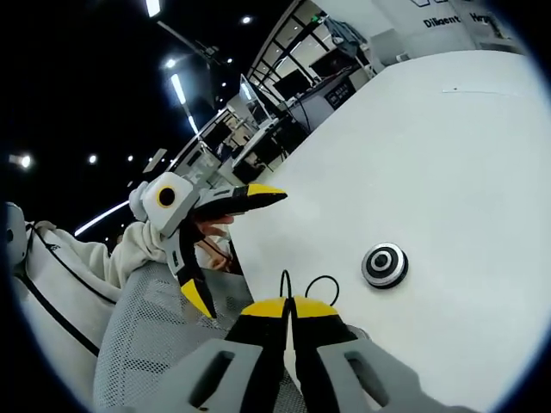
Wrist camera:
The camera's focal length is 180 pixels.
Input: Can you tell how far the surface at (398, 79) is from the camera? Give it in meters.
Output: about 0.44 m
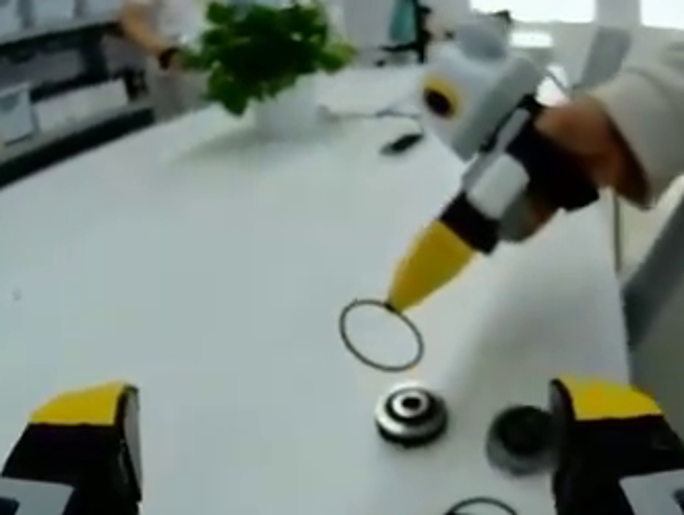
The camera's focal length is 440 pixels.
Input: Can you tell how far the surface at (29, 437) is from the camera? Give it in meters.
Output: about 0.07 m
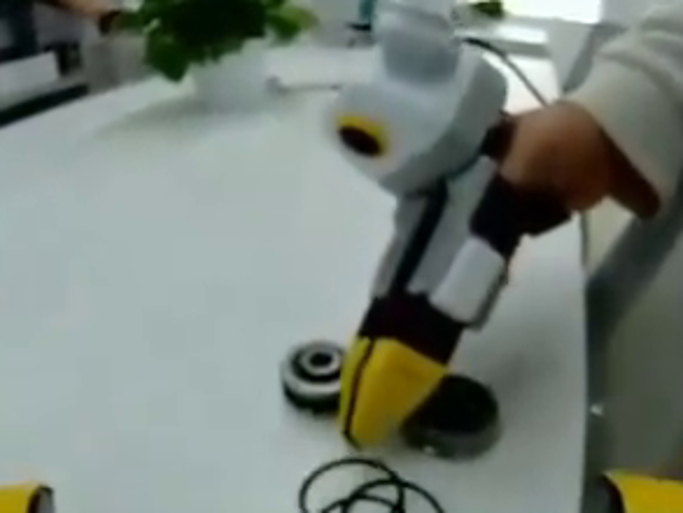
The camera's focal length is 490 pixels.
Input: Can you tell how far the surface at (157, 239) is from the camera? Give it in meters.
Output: about 0.42 m
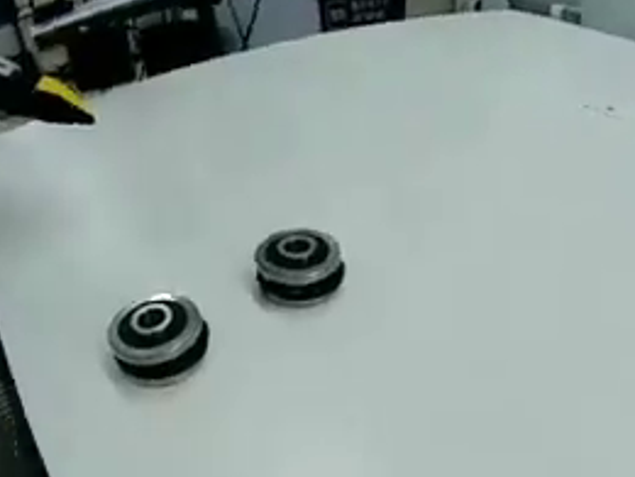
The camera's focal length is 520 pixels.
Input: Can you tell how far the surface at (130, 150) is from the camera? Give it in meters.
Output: about 0.42 m
